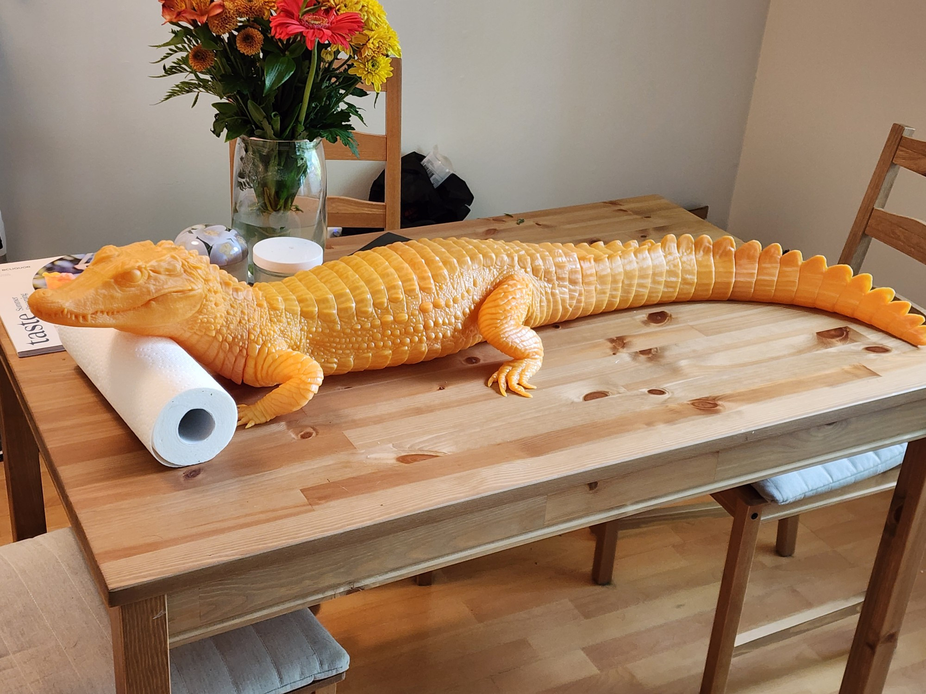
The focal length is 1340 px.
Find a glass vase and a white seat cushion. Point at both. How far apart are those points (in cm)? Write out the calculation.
Glass vase: pixel (279, 189), depth ≈ 238.0 cm
White seat cushion: pixel (829, 474), depth ≈ 249.5 cm
Offset across the image ≈ 113.4 cm
Depth offset = 249.5 − 238.0 = 11.5 cm
Total distance = √(offset across the image² + depth offset²) = √(113.4² + 11.5²) = 114.0 cm
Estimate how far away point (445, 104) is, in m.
3.80
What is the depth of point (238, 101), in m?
2.31
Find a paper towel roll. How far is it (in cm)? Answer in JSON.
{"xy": [156, 392], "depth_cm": 187.6}
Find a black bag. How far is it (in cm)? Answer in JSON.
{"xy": [424, 196], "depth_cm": 371.4}
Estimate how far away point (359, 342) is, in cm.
212.8
